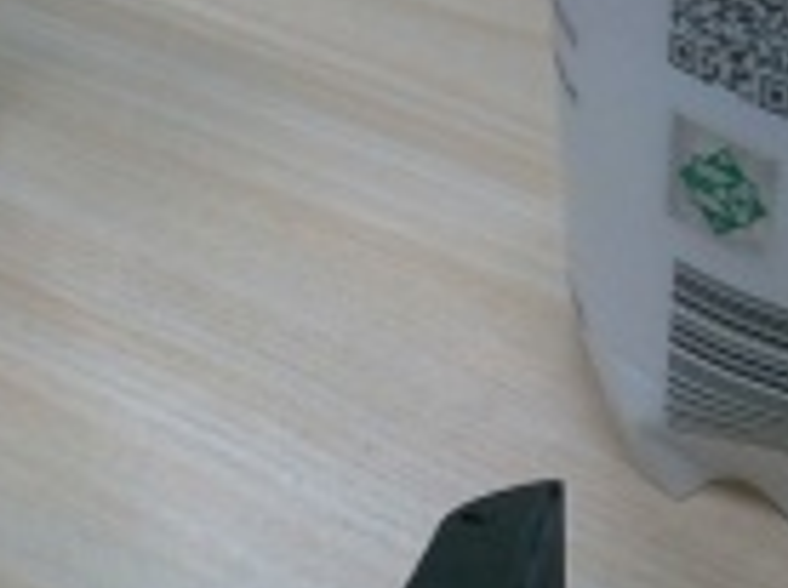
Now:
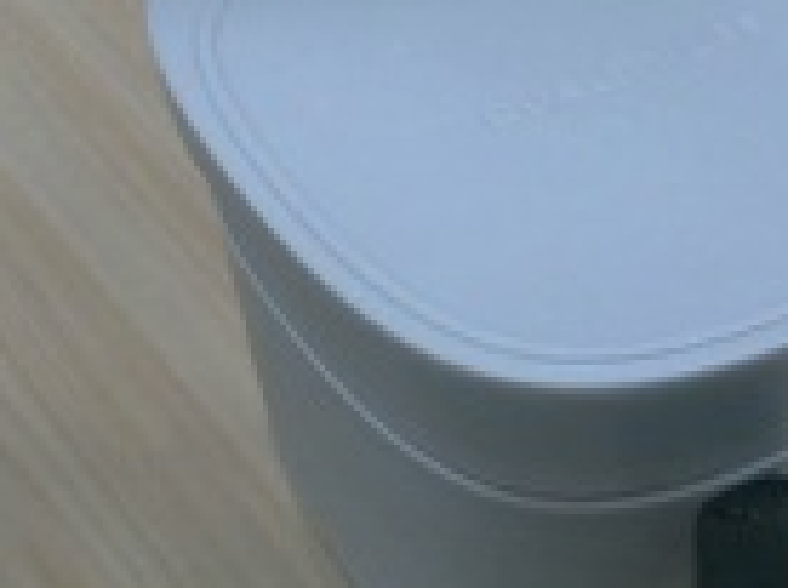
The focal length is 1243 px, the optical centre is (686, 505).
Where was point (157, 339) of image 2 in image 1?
out of view
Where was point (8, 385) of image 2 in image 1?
out of view
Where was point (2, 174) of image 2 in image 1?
out of view
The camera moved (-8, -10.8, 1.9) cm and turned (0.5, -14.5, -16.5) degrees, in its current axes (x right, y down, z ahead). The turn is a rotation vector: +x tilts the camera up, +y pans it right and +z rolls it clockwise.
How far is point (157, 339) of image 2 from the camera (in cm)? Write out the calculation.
Same point in image 1: out of view, so can't triangulate
Estimated depth ≈ 24.6 cm
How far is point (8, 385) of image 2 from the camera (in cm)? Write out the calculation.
Same point in image 1: out of view, so can't triangulate
Estimated depth ≈ 23.6 cm
